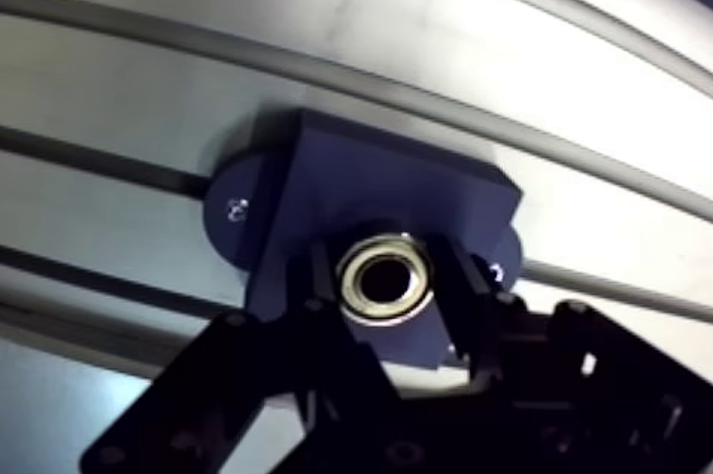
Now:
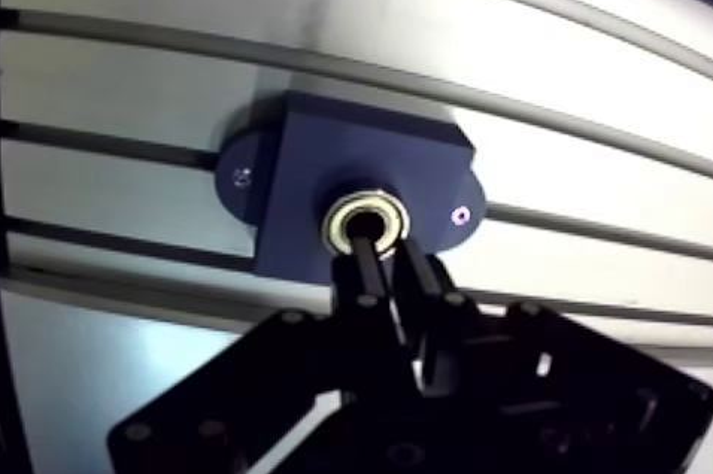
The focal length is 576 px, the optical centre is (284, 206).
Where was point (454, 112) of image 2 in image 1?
[494, 150]
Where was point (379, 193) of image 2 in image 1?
[405, 238]
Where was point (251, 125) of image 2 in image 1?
[253, 147]
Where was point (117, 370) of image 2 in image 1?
[72, 424]
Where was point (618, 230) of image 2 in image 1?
[652, 295]
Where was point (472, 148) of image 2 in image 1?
[518, 190]
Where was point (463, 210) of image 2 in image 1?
[496, 268]
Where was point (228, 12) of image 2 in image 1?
[238, 6]
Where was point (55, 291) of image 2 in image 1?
[6, 326]
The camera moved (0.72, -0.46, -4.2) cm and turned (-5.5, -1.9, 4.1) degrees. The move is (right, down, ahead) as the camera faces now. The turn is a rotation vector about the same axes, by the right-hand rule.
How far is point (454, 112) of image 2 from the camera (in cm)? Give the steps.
In image 1: (494, 150)
Lens distortion: too large to triangulate
Depth ≈ 23.1 cm
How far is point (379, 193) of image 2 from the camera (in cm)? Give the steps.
In image 1: (405, 238)
Lens distortion: small
With the camera's turn undone = (405, 238) rotated by (5.5, 1.9, -4.1) degrees = (425, 173)
Parallax in x = 425 - 379 = 46 px
Pixels from centre = 425 - 284 = 141 px
Depth = (focal length × move right - pixels from centre × move ahead) / parallax = (576 × 0.72 - 141 × (-4.2)) / 46 = (414.72 - (-592.2)) / 46 = 1006.92 / 46 = 21.9 cm
